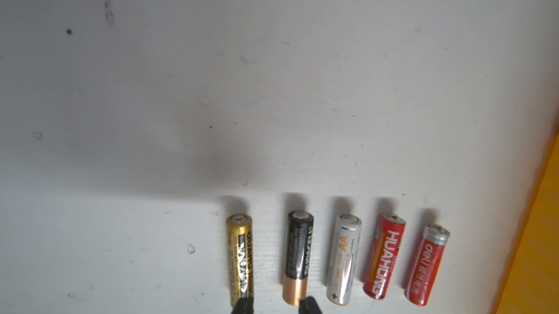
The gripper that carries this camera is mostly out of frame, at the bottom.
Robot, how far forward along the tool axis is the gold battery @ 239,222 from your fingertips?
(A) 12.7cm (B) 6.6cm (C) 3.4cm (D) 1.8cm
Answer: C
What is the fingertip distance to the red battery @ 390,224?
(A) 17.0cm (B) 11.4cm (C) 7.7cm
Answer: C
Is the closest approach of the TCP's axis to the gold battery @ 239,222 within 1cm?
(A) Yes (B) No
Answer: B
